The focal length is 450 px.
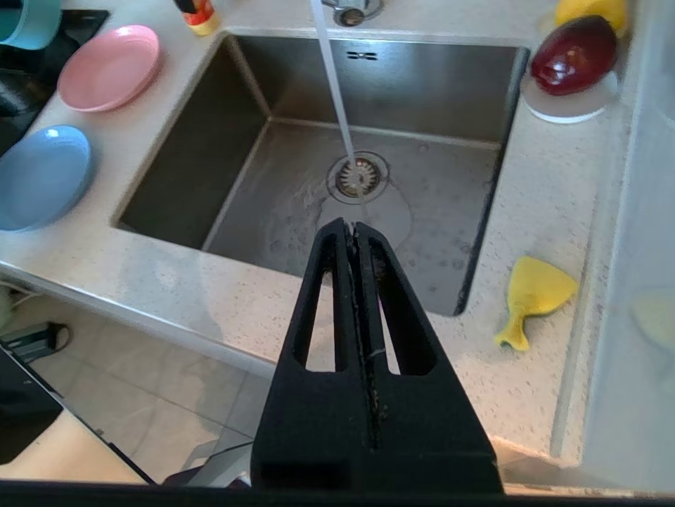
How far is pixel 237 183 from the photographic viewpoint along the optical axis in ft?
2.900

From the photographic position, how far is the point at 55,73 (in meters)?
0.844

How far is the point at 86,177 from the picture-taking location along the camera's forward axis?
2.251 ft

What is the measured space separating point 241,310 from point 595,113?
1.542 feet

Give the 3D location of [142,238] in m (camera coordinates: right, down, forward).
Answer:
(-0.278, -0.021, 0.621)

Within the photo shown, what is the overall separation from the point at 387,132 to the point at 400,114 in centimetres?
5.5

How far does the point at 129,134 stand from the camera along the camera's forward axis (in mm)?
721

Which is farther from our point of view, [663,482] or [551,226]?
[551,226]

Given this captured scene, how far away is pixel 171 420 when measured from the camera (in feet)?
4.662

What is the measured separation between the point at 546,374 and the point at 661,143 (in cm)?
27.8

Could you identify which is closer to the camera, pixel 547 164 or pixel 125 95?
pixel 547 164

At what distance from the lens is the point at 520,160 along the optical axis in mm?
545

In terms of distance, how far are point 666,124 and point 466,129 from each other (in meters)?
0.317

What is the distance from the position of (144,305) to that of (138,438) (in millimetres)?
1081

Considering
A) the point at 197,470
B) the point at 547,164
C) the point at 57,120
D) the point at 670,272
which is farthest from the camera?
the point at 197,470

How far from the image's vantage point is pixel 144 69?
771 mm

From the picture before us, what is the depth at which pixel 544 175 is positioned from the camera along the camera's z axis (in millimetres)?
530

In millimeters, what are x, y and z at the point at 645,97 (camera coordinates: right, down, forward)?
(324, -164, 499)

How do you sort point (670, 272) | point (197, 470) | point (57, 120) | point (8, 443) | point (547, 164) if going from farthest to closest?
point (197, 470), point (57, 120), point (547, 164), point (670, 272), point (8, 443)

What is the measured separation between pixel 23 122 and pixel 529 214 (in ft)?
2.864

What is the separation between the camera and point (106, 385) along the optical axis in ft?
5.000

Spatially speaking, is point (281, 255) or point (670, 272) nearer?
point (670, 272)

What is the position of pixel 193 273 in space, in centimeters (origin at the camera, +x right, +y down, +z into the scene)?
(-19.0, 2.6, 57.8)
